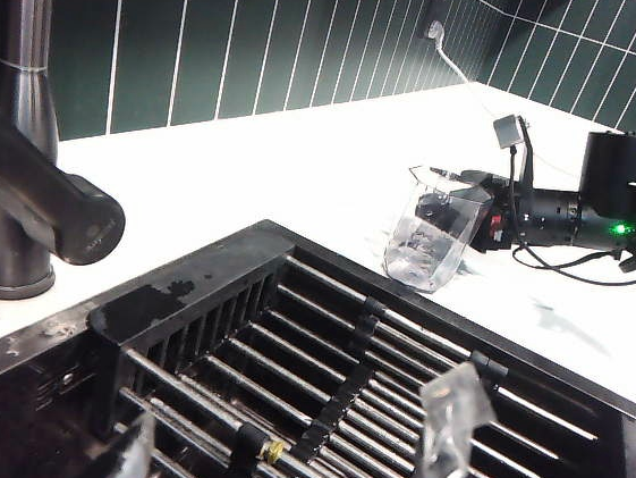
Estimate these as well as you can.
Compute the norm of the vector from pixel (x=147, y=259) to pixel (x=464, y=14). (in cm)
~119.3 cm
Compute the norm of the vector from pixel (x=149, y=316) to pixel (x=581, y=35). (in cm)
~184.5 cm
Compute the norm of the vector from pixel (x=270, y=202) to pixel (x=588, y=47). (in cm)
~160.4 cm
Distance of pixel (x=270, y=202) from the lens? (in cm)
Somewhere near 57.8 cm.
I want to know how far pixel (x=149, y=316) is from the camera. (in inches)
Estimated at 13.5 in.
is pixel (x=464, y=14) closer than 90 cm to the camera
no
